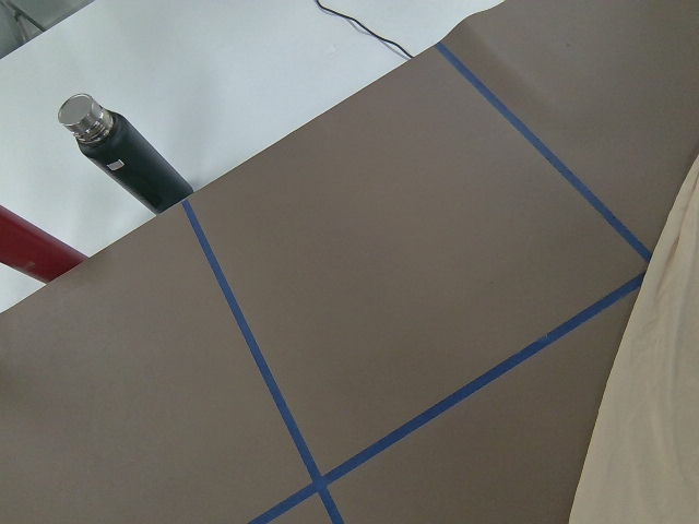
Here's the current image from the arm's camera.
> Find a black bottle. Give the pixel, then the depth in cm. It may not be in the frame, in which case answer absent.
(120, 154), 63.1 centimeters
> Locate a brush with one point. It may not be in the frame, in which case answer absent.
absent
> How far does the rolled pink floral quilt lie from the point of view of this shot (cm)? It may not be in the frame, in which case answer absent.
absent
